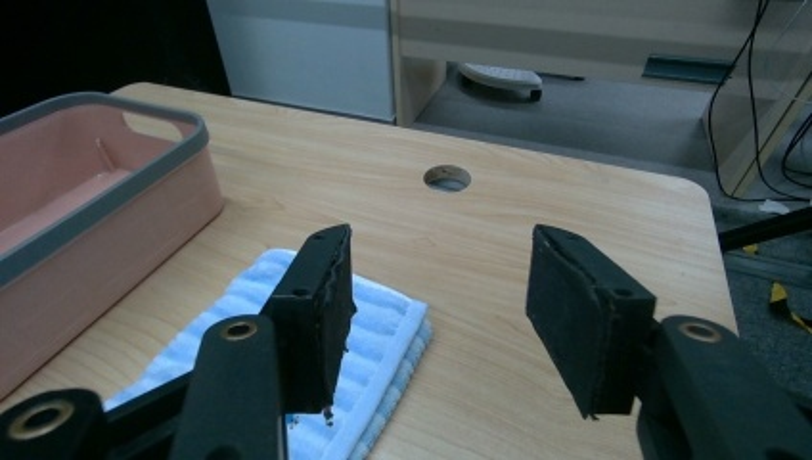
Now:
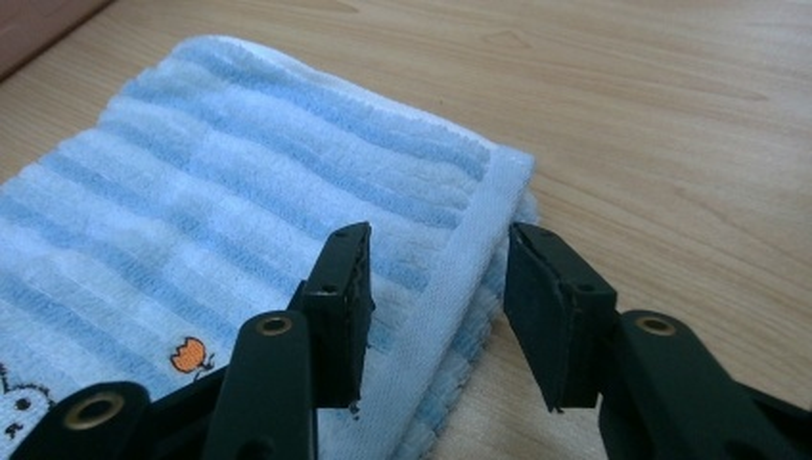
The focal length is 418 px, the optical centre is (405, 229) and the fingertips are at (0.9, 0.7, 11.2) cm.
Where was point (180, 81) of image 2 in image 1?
[269, 271]
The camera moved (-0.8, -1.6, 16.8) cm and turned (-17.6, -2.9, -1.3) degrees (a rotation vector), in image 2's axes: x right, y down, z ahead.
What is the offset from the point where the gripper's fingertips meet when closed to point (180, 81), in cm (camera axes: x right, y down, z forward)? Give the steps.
Same point in image 1: (269, 271)
Lens distortion: small
Without the rotation = (269, 271) rotated by (17.6, 2.9, 1.3) degrees = (291, 139)
Shift in x = 291 - 180 = 111 px
Pixels from centre = 291 - 405 = -114 px
Depth = (focal length * move right - pixels from centre * move ahead) / shift = (418 * (-0.8) - (-114) * 16.8) / 111 = (-334.4 - (-1915.2)) / 111 = 1580.8 / 111 = 14.2 cm
Right of the camera = (x - centre x) * depth / focal length = (180 - 405) * 14.2 / 418 = -7.6 cm
Down from the camera = (y - centre y) * depth / focal length = (81 - 229) * 14.2 / 418 = -5.0 cm
From the fingertips = (right, down, depth) - fingertips = (-7.6, -5.0, 14.2) - (0.9, 0.7, 11.2) = (-8.5, -5.7, 3.0) cm
Between the fingers? no
